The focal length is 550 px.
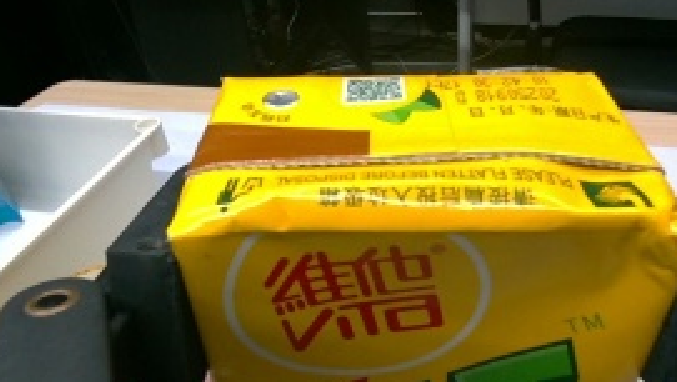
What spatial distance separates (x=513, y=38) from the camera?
1880 millimetres

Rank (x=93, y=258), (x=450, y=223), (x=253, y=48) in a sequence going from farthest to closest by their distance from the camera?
(x=253, y=48)
(x=93, y=258)
(x=450, y=223)

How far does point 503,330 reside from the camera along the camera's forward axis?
7.0cm

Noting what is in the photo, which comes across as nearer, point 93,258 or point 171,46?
point 93,258

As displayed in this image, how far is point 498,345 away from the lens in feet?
0.235

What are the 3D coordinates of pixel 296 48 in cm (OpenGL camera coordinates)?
(-16.5, 55.9, -210.4)

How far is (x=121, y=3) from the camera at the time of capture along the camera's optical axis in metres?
1.564

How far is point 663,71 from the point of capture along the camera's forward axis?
37.59 inches

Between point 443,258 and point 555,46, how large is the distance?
1.153 metres

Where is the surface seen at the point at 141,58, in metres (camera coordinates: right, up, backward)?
(-0.610, 0.411, -1.676)

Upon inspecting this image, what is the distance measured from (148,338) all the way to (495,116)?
0.182 ft

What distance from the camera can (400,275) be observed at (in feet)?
0.216

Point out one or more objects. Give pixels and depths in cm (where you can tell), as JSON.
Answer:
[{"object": "tray", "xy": [78, 183]}, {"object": "yellow drink carton", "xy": [428, 233], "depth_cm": 6.2}]

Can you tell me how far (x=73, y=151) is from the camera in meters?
0.434

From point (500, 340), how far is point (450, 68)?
1990 millimetres

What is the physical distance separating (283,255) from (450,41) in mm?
2213

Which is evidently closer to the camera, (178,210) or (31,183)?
(178,210)

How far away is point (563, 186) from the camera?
0.064m
